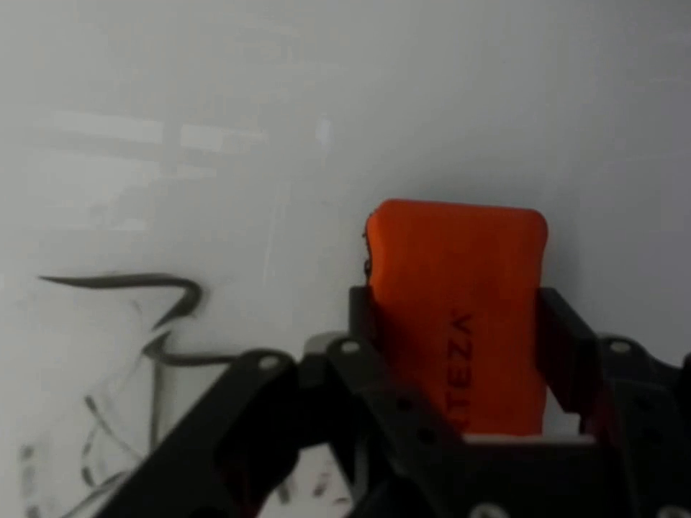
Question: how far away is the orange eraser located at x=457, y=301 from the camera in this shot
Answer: about 15.7 centimeters

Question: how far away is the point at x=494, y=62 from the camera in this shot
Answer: about 18.4 centimeters

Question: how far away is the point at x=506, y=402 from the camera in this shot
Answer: about 15.6 centimeters

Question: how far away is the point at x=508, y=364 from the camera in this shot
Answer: about 15.7 centimeters

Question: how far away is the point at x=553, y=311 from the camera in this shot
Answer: about 14.6 centimeters

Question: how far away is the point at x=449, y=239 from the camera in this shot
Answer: about 15.7 centimeters

